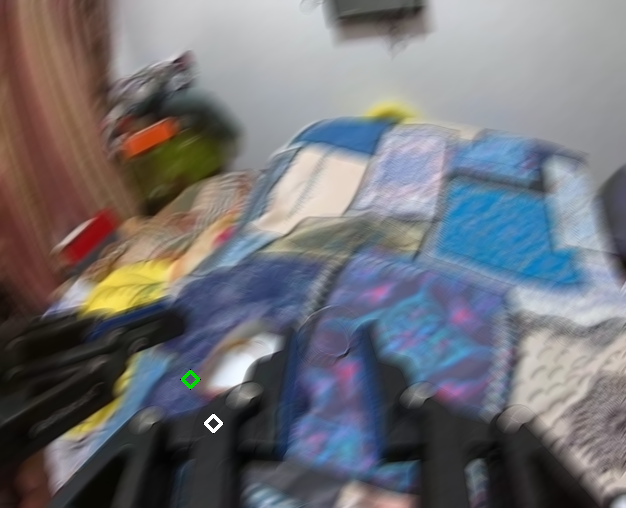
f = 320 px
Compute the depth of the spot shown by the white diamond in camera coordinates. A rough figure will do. It's roughly 7 centimetres from the lens.
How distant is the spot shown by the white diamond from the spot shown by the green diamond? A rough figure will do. Around 27 centimetres.
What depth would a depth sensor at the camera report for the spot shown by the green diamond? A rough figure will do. 30 centimetres from the camera.
